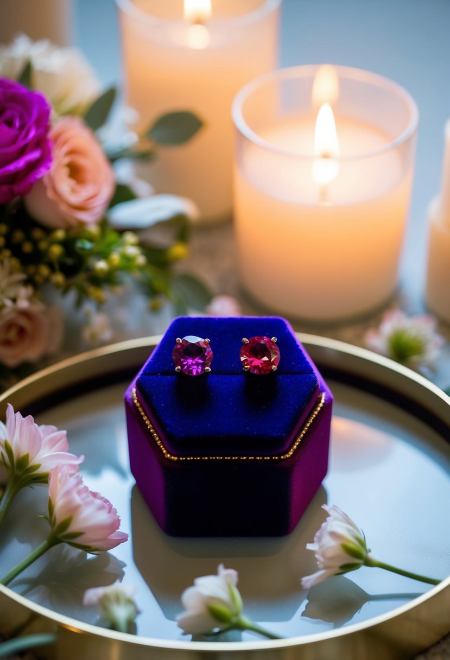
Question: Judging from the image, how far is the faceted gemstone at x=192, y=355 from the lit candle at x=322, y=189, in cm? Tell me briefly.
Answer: roughly 9.9 cm

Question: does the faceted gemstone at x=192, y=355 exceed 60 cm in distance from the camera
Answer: No

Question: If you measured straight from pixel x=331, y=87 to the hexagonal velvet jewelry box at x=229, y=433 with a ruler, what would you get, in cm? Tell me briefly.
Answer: Looks like 15.7 cm.

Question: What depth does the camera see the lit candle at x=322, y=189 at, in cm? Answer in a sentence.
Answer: The camera is 40.4 cm from the lit candle at x=322, y=189.

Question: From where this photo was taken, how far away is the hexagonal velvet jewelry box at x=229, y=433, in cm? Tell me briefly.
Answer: Estimated at 31.3 cm.

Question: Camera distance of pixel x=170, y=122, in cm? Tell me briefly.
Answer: 43.7 cm or so.

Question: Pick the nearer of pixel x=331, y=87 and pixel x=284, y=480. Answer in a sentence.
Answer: Pixel x=284, y=480 is closer to the camera.

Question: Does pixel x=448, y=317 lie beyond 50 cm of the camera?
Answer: No

